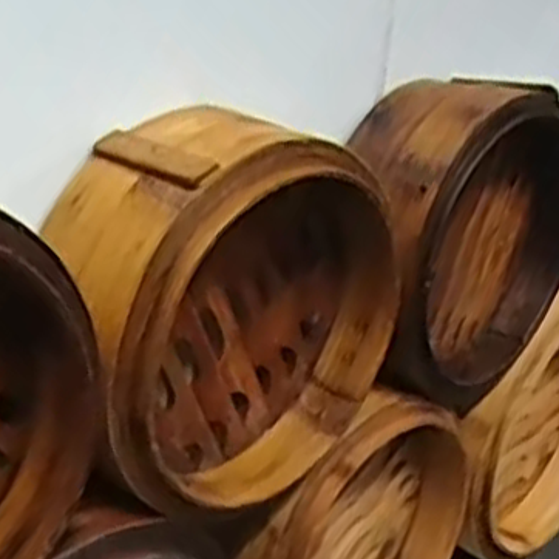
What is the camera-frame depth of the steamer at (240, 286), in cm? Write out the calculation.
Edge pixels: (219, 106), (219, 512)
Physical size across the line of sight ≈ 15.2 cm
Size in the image = 512 - 106 = 406 px
Focal length ≈ 1010 px
Distance = focal length * physical size / size in the image = 1010 * 15.2 / 406 = 37.8 cm
